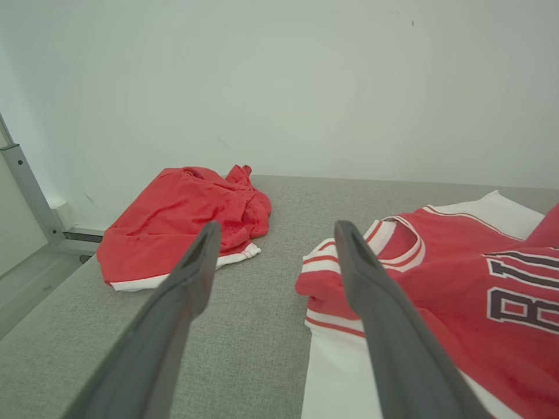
Query: how far is it the spot at pixel (x=385, y=333) to the spot at pixel (x=366, y=225)
Give it in inches. Leave out the unit.
Result: 11.0
Query: Depth check: which is nearer the camera, the spot at pixel (x=385, y=333) or the spot at pixel (x=110, y=35)?
Result: spot at pixel (x=385, y=333)
Query: At what distance from the camera does the spot at pixel (x=476, y=32) appear? Give it in inches. Leave out the unit.
Result: 19.9
Query: Camera distance of the spot at pixel (x=366, y=225)? Give it in inches. Leave out the unit.
Result: 13.4
Query: How far does the spot at pixel (x=523, y=343) lie from the point of view of this shot? Give it in inches. Leave out the unit.
Result: 7.4
Query: Which of the spot at pixel (x=321, y=390) and the spot at pixel (x=174, y=17) is the camera farther from?
Result: spot at pixel (x=174, y=17)
Query: how far between the spot at pixel (x=174, y=17) and the spot at pixel (x=523, y=343)
Give it in inches. Leave out the unit.
Result: 29.6
